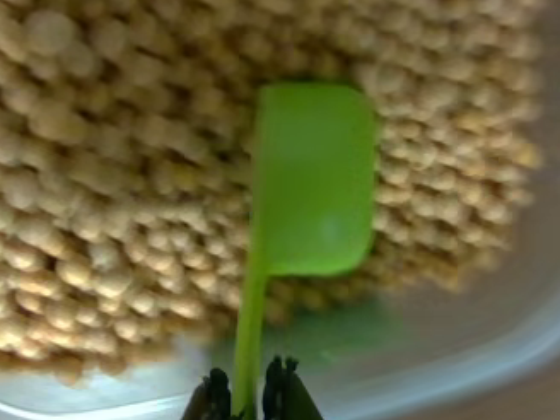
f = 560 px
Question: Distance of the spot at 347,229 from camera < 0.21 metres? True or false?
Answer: true

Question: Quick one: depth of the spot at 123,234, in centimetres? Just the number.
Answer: 11.3

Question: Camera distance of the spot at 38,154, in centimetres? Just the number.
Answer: 10.1

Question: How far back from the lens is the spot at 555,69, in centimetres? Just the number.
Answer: 19.0

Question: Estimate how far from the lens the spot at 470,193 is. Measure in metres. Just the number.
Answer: 0.136

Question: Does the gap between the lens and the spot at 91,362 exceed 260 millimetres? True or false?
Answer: false

